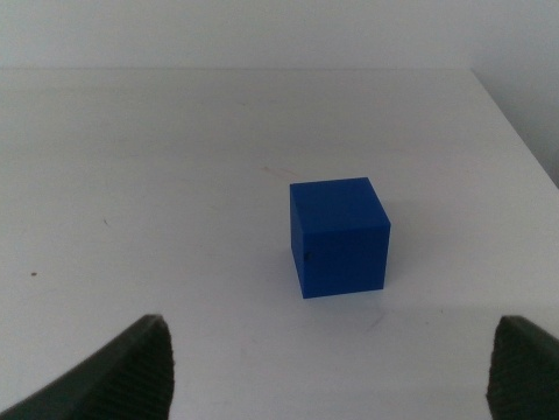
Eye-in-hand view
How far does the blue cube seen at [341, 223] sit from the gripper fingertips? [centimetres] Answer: about 17.4cm
